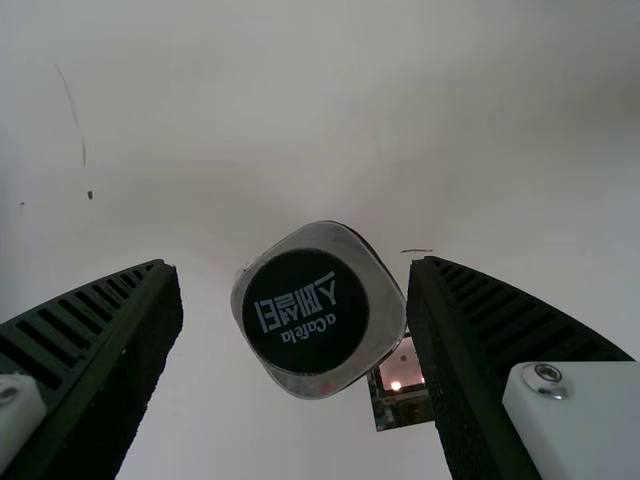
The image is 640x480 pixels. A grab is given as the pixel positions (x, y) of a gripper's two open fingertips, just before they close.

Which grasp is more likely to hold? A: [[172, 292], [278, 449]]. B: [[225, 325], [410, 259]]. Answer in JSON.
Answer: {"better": "B", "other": "misses"}

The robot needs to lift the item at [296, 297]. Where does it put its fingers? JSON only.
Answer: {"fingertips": [[242, 355], [410, 259]]}

